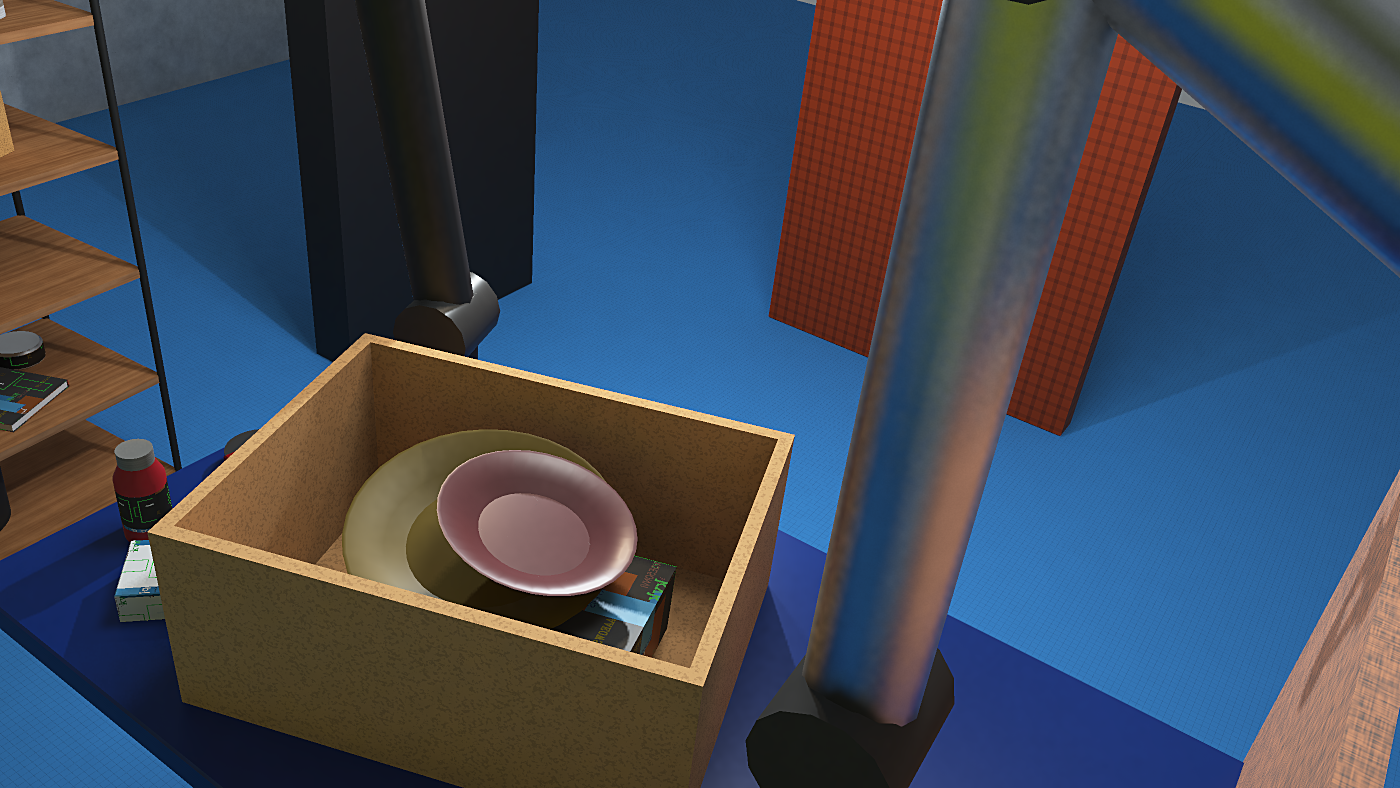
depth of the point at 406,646 30.9 in
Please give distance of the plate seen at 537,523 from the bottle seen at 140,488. 14.4 in
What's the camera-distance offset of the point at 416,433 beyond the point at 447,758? 9.3 in
